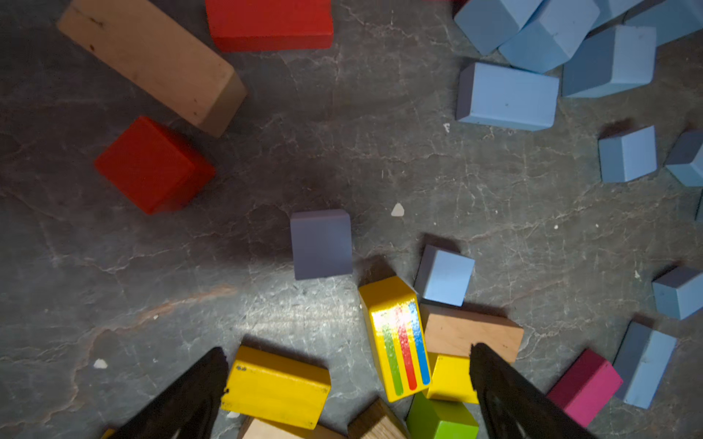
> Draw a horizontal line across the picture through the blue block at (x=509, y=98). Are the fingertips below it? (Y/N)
Y.
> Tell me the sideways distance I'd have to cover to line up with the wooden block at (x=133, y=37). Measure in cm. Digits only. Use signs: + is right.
-9
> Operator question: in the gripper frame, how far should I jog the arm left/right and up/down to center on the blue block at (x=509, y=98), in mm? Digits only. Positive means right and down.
(+97, -81)
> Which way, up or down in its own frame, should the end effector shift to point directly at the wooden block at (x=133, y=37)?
up
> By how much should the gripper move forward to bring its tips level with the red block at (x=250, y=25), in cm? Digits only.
8
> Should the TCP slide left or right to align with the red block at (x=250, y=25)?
left
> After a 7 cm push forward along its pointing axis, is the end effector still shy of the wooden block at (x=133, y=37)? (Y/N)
N.
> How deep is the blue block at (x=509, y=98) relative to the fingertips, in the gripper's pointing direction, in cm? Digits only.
10
